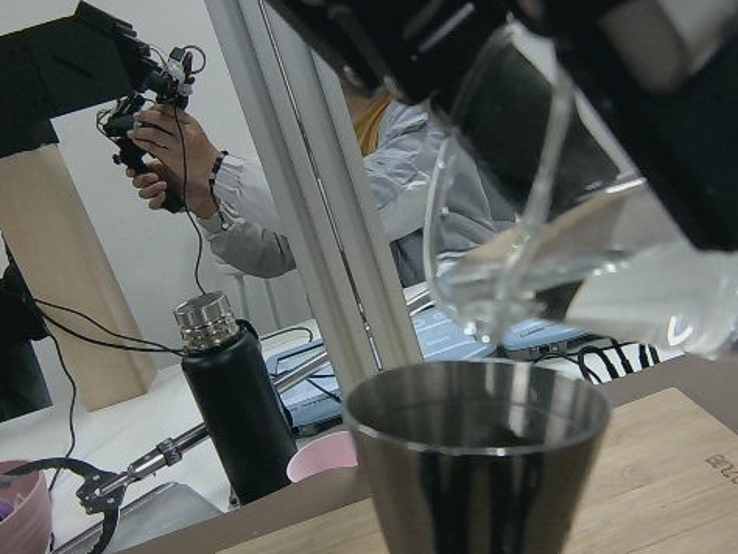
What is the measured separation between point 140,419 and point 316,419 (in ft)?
1.127

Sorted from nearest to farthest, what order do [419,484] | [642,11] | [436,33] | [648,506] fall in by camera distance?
[642,11] < [419,484] < [436,33] < [648,506]

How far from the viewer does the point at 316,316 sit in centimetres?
48.8

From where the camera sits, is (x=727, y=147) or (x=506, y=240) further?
(x=506, y=240)

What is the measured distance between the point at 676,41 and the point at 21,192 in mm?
1089

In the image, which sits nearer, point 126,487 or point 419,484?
point 419,484

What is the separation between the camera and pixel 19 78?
1.010m

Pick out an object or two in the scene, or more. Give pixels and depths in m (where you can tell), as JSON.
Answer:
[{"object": "jigger", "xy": [477, 504], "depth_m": 0.128}, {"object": "clear glass", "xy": [651, 249]}, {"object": "black flask", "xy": [237, 405], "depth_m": 0.659}]

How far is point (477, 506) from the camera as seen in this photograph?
0.421 ft

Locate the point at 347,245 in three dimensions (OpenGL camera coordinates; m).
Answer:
(-0.013, 0.021, -0.474)

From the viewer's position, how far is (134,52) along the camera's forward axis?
104.1 cm

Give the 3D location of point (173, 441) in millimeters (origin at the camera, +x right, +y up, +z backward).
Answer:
(-200, -169, -757)

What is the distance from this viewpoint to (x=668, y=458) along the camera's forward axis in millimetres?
420

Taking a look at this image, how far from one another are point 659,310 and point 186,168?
98.0 cm

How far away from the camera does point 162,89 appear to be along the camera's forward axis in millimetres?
1069

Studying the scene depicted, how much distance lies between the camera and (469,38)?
0.170 metres

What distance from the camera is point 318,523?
47.1 cm

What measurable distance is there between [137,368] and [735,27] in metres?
1.127
